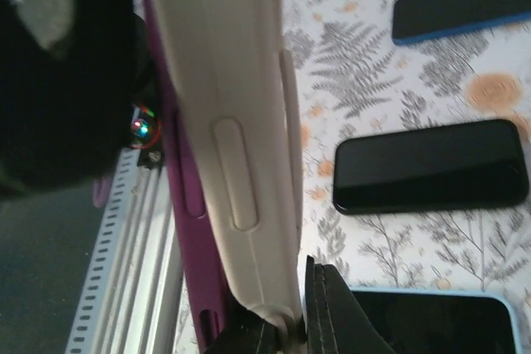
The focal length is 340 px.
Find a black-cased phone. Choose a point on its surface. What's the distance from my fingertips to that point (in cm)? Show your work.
Where the fingertips would meet: at (298, 287), depth ≈ 9.5 cm
Black-cased phone: at (447, 167), depth ≈ 27.8 cm
Ahead = object depth - fingertip depth = 27.8 - 9.5 = 18.3 cm
Right of the fingertips ≈ 12.6 cm
Down from the fingertips ≈ -3.3 cm
Total distance = √(ahead² + right² + down²) = √(18.3² + 12.6² + (-3.3)²) = 22.5 cm
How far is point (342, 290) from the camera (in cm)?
7.6
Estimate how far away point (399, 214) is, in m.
0.289
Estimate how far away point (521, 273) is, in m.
0.234
